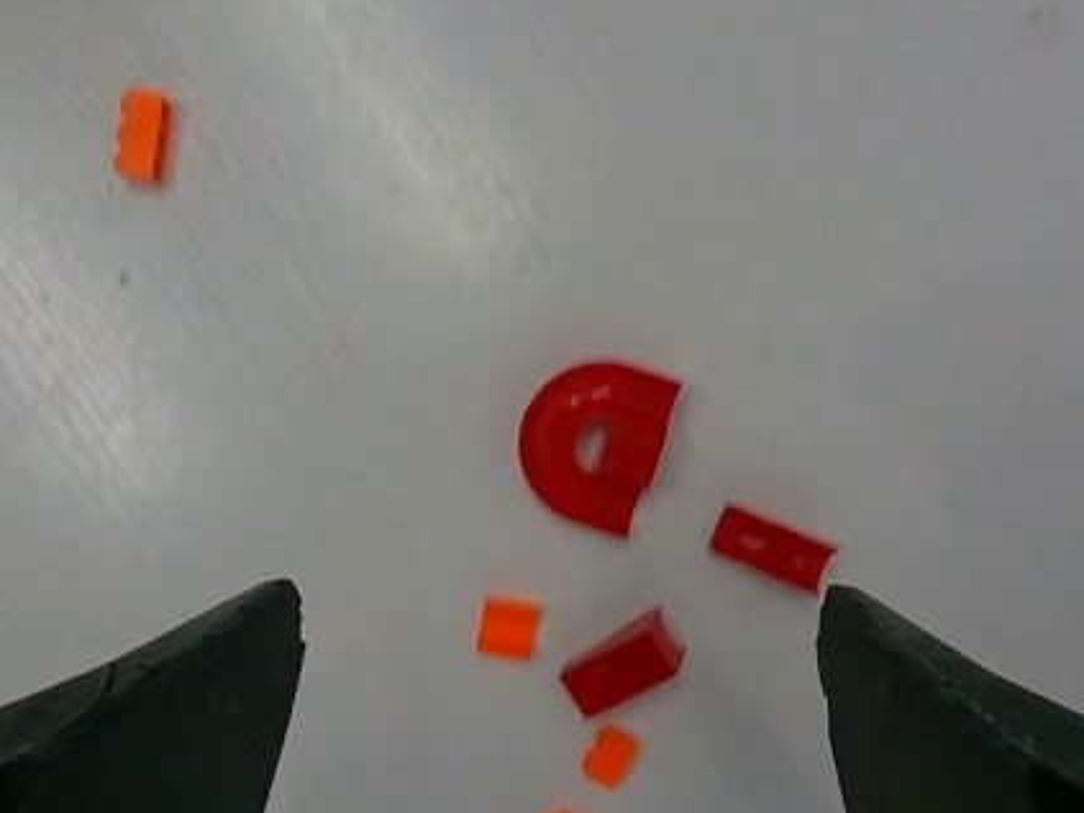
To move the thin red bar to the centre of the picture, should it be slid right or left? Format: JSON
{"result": "left"}
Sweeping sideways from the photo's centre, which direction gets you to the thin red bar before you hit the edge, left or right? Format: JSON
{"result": "right"}
